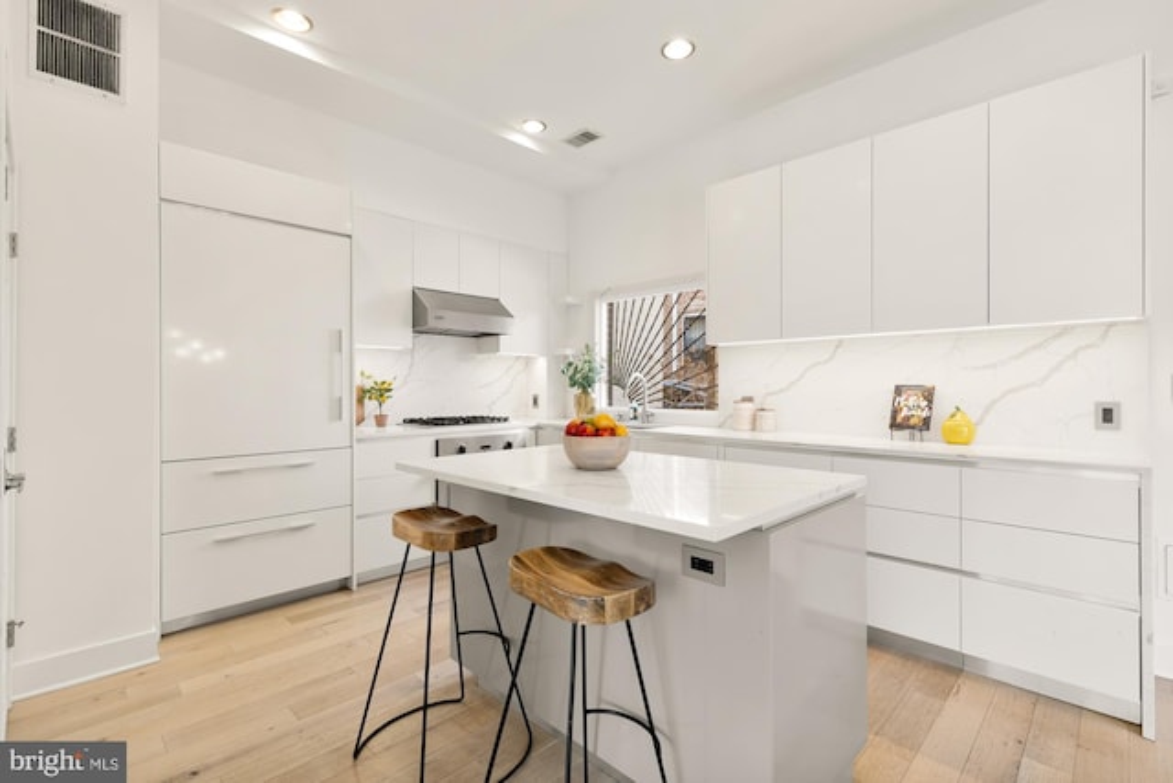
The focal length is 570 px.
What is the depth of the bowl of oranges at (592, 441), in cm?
187.2
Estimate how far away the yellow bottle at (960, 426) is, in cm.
269.3
